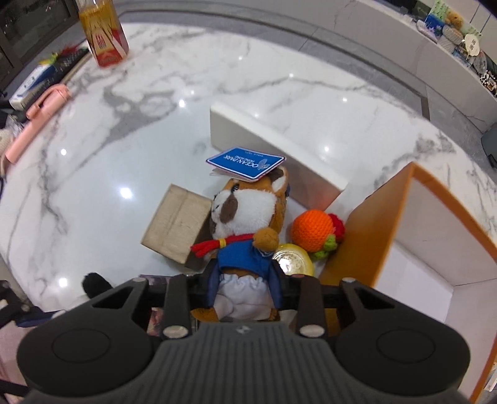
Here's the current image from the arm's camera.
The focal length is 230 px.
the orange knitted ball at pixel 311,229 grip opening (cm) = 3.5
the orange knitted ball at pixel 311,229 depth value (cm) = 20.3
